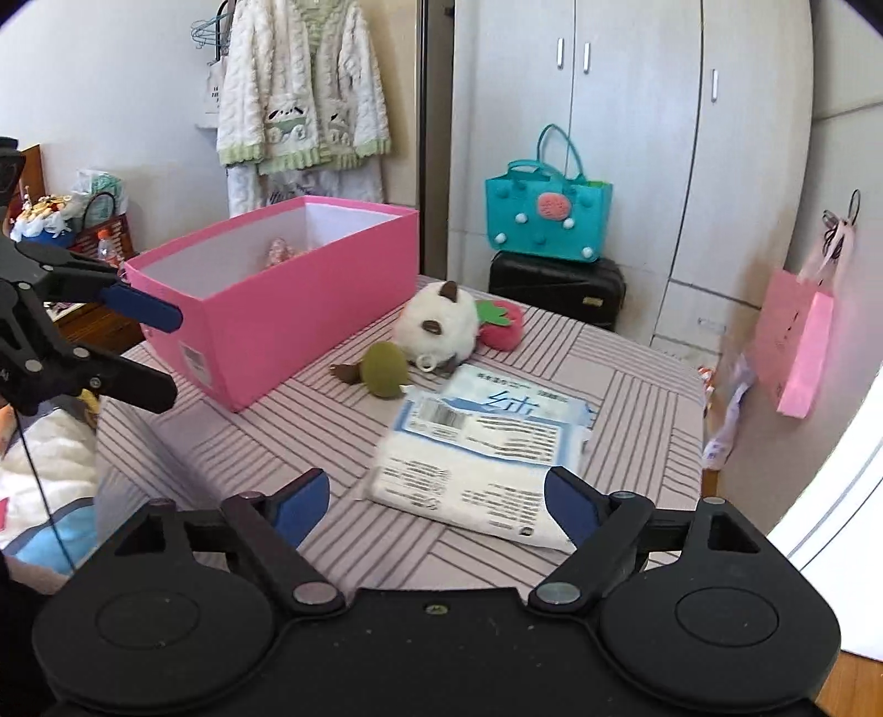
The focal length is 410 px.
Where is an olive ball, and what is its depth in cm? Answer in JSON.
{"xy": [387, 376], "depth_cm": 34.0}
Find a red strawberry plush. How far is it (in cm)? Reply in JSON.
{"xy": [505, 326], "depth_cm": 40.3}
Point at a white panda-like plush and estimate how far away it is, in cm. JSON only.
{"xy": [439, 326], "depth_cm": 35.1}
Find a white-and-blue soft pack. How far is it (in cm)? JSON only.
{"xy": [480, 458], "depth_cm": 27.0}
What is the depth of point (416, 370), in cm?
38.9
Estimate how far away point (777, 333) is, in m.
0.694
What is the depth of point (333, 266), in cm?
36.9
